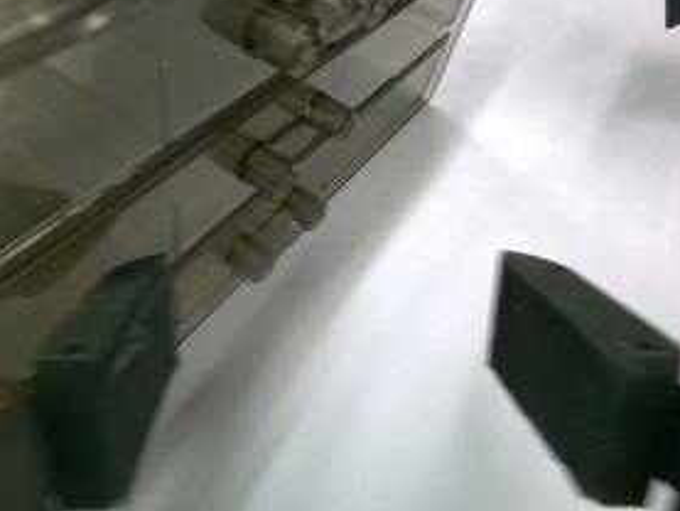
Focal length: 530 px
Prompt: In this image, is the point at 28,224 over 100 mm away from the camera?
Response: no

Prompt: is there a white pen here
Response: no

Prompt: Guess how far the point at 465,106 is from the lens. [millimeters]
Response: 244 mm

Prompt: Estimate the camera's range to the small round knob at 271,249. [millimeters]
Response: 135 mm

